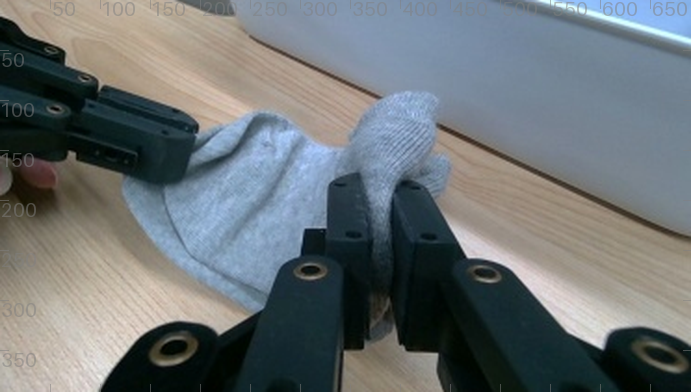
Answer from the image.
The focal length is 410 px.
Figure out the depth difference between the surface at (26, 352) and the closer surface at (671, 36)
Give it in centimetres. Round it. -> approximately 4 cm
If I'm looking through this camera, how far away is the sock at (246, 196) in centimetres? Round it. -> approximately 17 cm
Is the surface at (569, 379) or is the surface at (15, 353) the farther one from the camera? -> the surface at (15, 353)
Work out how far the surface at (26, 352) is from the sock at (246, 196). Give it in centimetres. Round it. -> approximately 10 cm
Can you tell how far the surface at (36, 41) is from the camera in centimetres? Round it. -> approximately 17 cm
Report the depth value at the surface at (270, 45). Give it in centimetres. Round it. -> approximately 26 cm
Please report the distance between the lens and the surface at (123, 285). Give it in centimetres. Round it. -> approximately 17 cm
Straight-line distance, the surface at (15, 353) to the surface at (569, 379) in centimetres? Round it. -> approximately 19 cm
